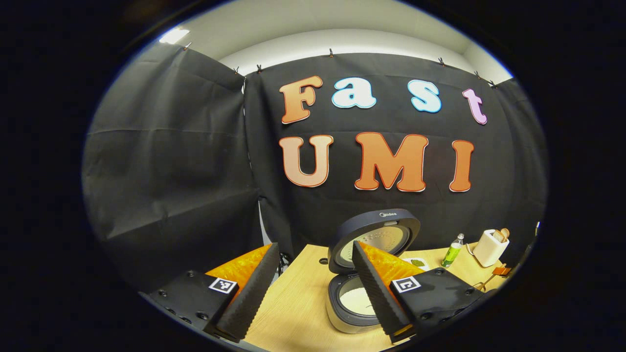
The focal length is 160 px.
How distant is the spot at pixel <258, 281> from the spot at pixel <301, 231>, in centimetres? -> 99.8
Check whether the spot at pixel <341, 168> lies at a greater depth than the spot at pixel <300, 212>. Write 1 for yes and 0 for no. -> 0
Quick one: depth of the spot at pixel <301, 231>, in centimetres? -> 102.1
